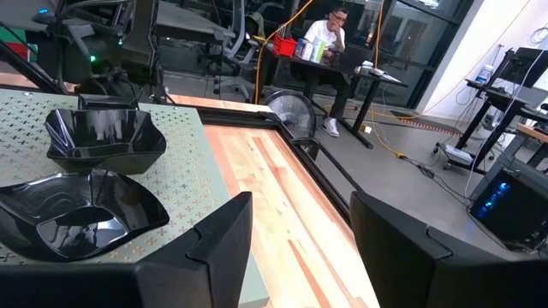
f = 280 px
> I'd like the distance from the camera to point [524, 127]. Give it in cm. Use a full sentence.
The z-distance from the camera to point [524, 127] is 253.5 centimeters.
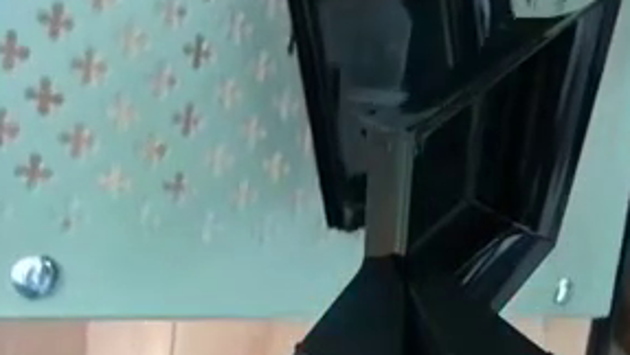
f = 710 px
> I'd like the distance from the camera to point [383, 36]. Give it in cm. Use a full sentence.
The z-distance from the camera to point [383, 36] is 17.5 centimeters.
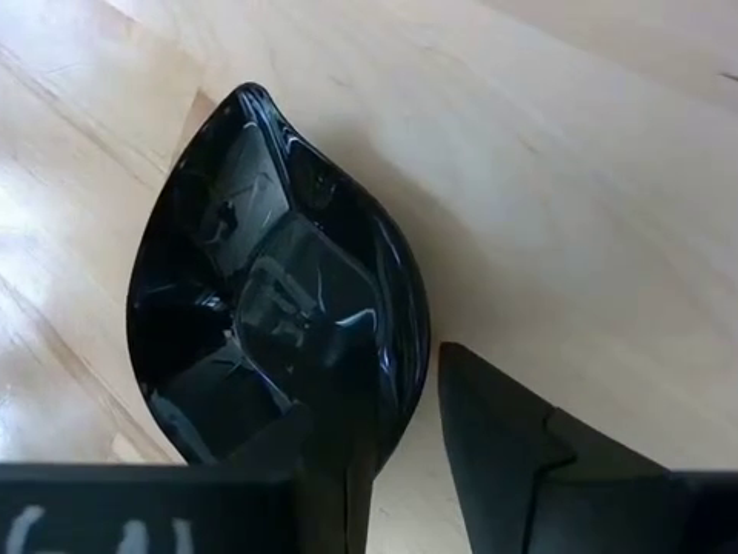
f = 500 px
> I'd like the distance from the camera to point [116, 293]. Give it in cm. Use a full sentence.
The z-distance from the camera to point [116, 293] is 19.4 centimeters.
